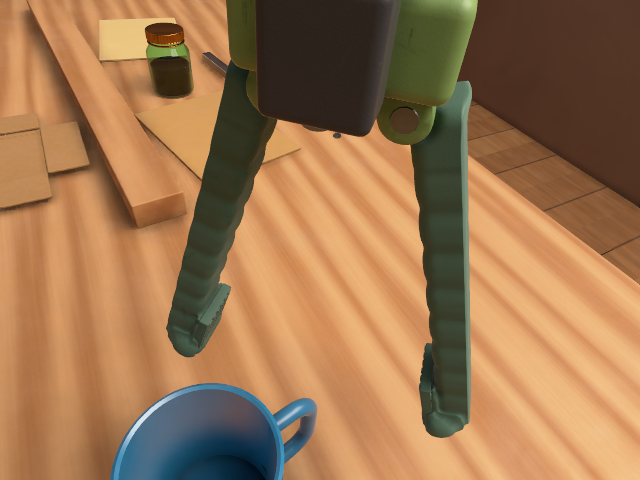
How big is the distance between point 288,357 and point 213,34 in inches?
32.05

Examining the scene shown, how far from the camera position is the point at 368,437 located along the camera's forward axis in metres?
0.355

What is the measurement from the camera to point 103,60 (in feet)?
2.675

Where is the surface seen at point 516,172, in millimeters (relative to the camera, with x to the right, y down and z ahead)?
(907, -311, 2023)

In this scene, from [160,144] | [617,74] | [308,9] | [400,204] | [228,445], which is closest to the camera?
[308,9]

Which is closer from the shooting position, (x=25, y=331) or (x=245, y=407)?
(x=245, y=407)

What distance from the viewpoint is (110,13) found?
1.005 metres

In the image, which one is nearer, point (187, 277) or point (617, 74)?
point (187, 277)

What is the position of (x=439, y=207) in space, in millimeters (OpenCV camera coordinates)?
(44, -12, 161)

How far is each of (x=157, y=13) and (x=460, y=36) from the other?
1115mm

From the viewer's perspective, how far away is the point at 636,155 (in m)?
1.847

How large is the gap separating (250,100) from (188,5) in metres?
1.118

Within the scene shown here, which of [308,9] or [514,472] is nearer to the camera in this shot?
[308,9]

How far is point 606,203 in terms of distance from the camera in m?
1.900

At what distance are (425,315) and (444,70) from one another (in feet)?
1.182

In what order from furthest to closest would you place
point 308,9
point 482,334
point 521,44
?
1. point 521,44
2. point 482,334
3. point 308,9

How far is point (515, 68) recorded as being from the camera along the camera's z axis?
2.230 metres

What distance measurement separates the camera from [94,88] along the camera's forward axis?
670mm

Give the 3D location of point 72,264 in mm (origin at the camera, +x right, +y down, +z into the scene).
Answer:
(-261, 26, 462)

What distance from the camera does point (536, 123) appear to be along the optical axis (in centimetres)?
221.5

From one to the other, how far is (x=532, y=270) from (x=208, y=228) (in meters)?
0.426

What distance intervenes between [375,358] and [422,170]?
0.948 ft

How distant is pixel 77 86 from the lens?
2.200 ft
